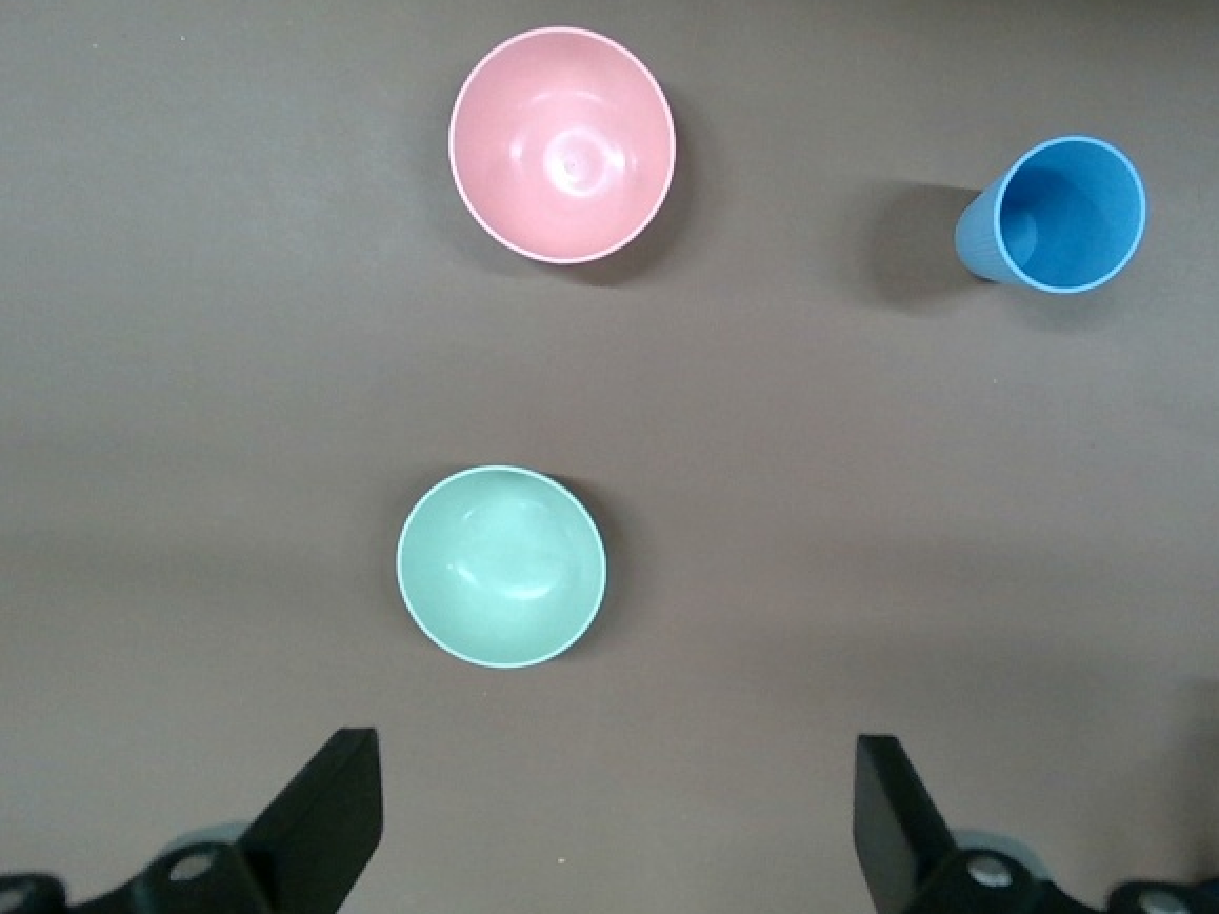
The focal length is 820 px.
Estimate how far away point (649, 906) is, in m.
0.618
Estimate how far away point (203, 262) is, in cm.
54.5
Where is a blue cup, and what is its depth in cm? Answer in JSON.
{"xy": [1060, 222], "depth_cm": 51.1}
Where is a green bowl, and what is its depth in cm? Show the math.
Position in the image: (502, 567)
Endpoints: (398, 566), (605, 566)
Apparent span = 605 - 398 = 207 px
Actual span: about 13.7 cm
Distance from the camera = focal length * actual span / apparent span = 820 * 13.7 / 207 = 54.3 cm
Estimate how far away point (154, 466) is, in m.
0.567
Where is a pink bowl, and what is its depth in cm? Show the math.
Position in the image: (563, 125)
Endpoints: (460, 93), (665, 196)
Apparent span = sqrt((665 - 460)^2 + (196 - 93)^2) = 229 px
Actual span: about 13.6 cm
Distance from the camera = focal length * actual span / apparent span = 820 * 13.6 / 229 = 48.7 cm
